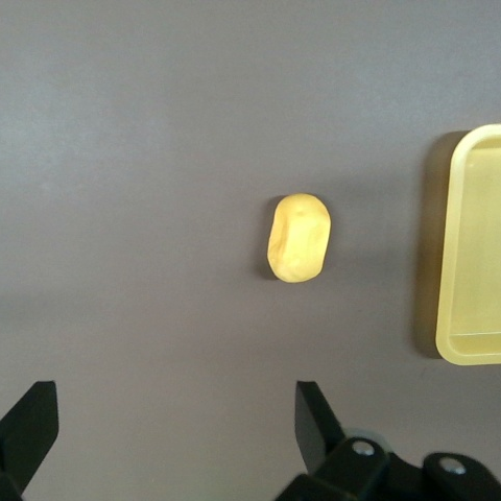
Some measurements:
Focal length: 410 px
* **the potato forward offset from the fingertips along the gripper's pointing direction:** 25.9 centimeters
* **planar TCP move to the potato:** Right by 11.0 centimeters and up by 5.6 centimeters
